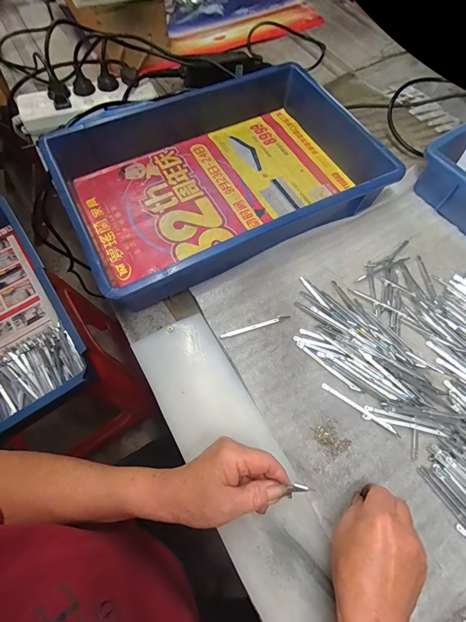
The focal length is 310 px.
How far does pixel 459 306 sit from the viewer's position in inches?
15.81

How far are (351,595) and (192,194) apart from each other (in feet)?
1.580

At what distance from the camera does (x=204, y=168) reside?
0.489 metres

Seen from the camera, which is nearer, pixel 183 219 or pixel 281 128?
pixel 183 219

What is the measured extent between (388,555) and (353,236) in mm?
376

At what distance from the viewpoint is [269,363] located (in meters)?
0.374

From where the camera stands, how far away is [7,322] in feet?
1.777

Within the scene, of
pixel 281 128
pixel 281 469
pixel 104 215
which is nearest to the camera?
pixel 281 469

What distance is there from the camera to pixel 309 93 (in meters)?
0.489

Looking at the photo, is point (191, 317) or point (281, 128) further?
point (281, 128)

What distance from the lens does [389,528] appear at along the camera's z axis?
247 millimetres

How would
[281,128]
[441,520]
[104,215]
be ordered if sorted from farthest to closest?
[281,128] → [104,215] → [441,520]

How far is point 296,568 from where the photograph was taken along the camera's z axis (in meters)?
0.285

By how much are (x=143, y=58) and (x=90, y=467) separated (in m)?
0.677

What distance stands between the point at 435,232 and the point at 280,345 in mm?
305

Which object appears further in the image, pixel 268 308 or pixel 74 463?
pixel 268 308

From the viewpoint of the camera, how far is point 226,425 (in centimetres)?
33.4

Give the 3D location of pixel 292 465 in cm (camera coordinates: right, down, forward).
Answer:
(6.3, 16.2, 32.3)

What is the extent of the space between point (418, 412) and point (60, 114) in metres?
0.654

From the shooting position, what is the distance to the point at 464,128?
0.436 metres

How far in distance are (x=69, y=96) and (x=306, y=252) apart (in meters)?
0.461

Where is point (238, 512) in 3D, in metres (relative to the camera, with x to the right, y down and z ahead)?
(0.005, 0.164, 0.252)

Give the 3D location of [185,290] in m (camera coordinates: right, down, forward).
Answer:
(-0.062, -0.027, 0.403)
